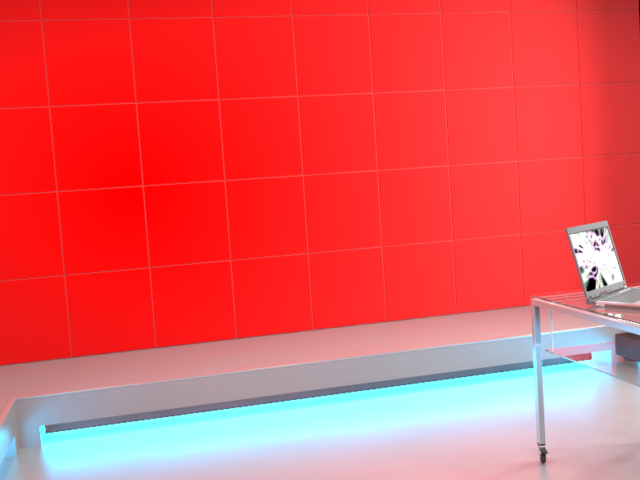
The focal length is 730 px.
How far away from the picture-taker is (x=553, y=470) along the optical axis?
2.93 m

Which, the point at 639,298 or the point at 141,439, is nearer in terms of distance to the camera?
the point at 639,298

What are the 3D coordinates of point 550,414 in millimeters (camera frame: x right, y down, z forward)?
(1118, 851, 3580)

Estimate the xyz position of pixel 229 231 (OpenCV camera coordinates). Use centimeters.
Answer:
(-56, -6, 451)

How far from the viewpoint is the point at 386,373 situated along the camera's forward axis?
157 inches

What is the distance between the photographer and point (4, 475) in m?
3.19

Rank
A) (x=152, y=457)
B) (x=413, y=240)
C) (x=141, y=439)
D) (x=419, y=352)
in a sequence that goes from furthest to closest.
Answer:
1. (x=413, y=240)
2. (x=419, y=352)
3. (x=141, y=439)
4. (x=152, y=457)

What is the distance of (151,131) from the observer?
435 centimetres

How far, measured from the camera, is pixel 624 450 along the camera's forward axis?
3089 mm

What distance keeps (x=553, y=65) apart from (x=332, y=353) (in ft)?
8.43

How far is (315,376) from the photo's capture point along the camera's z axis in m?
3.88

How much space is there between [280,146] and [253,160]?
7.7 inches

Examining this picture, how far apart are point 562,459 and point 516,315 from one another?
1.81 m

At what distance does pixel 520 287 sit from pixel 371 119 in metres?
1.56

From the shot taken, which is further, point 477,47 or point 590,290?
point 477,47

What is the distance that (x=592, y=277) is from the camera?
2750 mm

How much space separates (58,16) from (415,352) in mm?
2814

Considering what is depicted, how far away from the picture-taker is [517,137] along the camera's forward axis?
16.3 feet

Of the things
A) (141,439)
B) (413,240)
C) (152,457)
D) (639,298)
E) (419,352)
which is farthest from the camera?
(413,240)

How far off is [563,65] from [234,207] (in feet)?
8.11

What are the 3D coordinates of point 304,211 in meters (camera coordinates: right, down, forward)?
(-0.10, -0.18, 4.63)

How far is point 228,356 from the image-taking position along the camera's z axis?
13.5 feet

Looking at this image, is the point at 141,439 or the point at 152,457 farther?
the point at 141,439
